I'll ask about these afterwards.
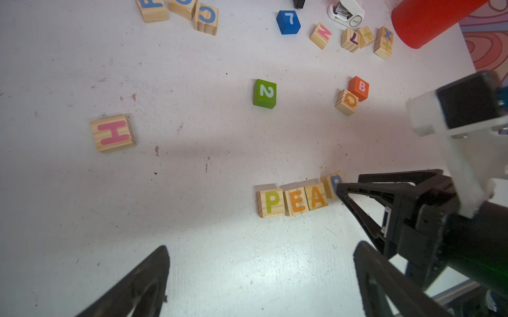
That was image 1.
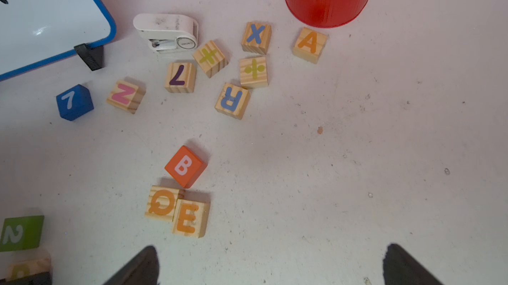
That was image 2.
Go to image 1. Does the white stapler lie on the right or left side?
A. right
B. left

A. right

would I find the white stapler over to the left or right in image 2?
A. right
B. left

B. left

